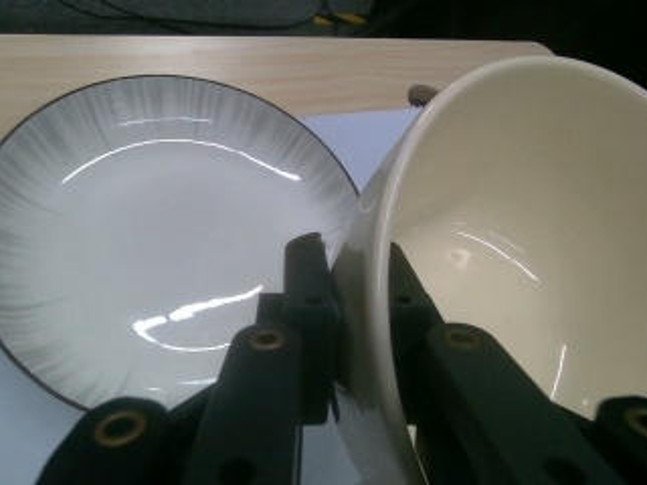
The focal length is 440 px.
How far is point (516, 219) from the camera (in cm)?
12.6
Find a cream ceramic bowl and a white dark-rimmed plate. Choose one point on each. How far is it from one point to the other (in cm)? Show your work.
Cream ceramic bowl: at (559, 251), depth ≈ 12.4 cm
White dark-rimmed plate: at (142, 231), depth ≈ 21.6 cm
Gap across the image ≈ 15.1 cm
Depth gap = 21.6 − 12.4 = 9.2 cm
Straight-line distance = √(gap across the image² + depth gap²) = √(15.1² + 9.2²) = 17.7 cm
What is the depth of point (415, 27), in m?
1.353
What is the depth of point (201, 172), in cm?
24.0
